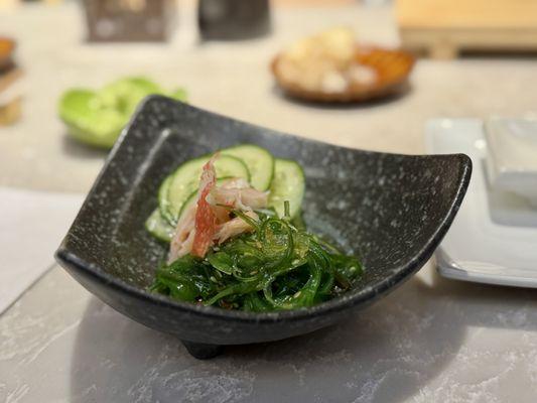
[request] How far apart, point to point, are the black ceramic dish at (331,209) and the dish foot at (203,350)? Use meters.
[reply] 0.100
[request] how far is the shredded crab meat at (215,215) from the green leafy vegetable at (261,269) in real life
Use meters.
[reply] 0.029
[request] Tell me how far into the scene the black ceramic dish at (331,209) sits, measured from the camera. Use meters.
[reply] 0.449
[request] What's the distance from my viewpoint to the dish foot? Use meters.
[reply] 0.380
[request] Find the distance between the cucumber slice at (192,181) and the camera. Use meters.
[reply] 0.444
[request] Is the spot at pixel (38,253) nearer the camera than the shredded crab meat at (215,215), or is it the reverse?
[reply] shredded crab meat at (215,215)
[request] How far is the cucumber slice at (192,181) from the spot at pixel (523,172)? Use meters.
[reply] 0.139
